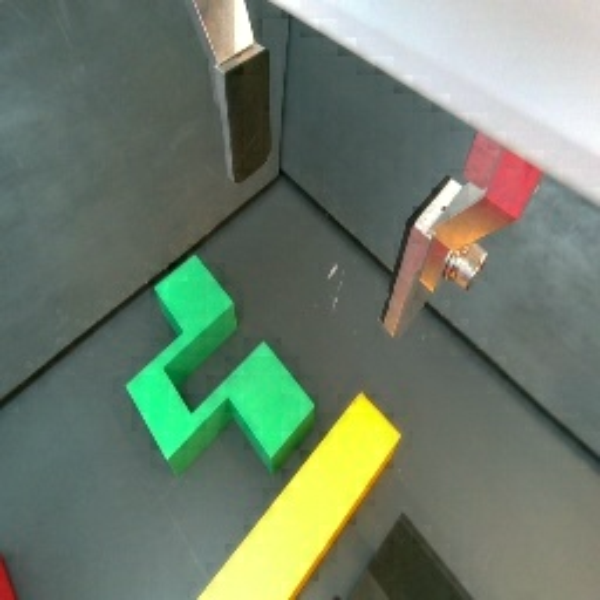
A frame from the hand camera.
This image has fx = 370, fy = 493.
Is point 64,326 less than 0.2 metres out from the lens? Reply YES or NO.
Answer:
NO
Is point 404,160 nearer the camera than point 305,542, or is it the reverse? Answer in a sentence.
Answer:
Point 305,542 is closer.
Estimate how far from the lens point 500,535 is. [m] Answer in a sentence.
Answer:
The depth is 0.265 metres.
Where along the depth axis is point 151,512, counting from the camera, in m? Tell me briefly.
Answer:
Close to 0.272 metres.
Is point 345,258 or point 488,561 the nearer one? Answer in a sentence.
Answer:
The nearer one is point 488,561.
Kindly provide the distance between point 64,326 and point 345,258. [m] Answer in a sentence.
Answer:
The distance is about 0.272 metres.
